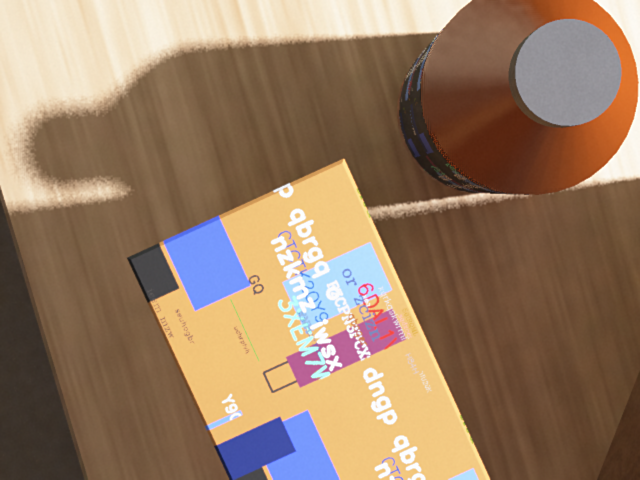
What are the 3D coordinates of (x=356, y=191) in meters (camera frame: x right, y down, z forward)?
(0.008, -0.011, 0.309)

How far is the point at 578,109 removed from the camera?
392 mm

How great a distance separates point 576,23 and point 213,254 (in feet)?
0.465

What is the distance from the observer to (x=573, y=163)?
44.0 centimetres

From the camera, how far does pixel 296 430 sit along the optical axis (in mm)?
310

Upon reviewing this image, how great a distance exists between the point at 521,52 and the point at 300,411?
136mm

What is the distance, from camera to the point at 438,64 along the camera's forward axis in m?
0.448

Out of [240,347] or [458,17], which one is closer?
[240,347]

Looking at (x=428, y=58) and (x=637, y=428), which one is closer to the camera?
(x=428, y=58)

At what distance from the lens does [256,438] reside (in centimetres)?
31.0

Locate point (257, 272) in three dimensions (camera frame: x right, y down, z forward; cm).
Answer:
(-1.4, 0.7, 30.9)

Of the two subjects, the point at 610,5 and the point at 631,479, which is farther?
the point at 610,5

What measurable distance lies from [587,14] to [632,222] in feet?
0.589

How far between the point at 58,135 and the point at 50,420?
31.97 inches

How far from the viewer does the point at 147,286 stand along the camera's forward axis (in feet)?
1.012

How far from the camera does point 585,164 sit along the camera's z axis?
0.445 metres

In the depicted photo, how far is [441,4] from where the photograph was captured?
593mm
